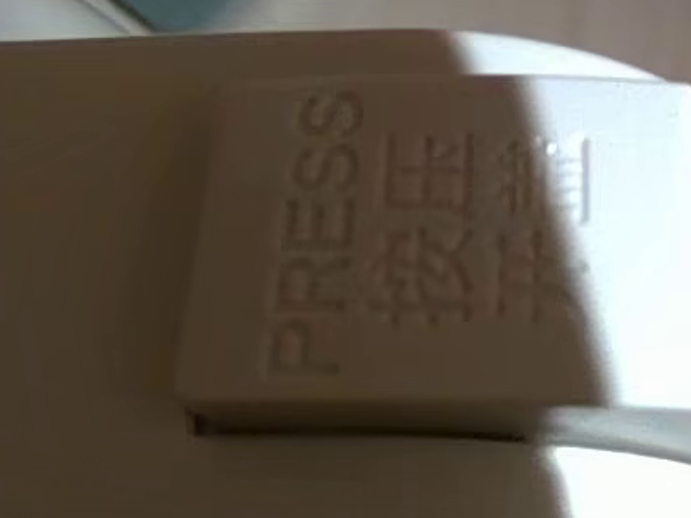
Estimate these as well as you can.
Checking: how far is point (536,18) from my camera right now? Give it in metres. roughly 0.398 metres
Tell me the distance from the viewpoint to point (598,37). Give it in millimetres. roughly 406 millimetres
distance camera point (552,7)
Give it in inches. roughly 15.8 inches
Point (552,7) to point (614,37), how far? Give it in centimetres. roughly 2.8 centimetres
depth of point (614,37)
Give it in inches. roughly 16.1 inches
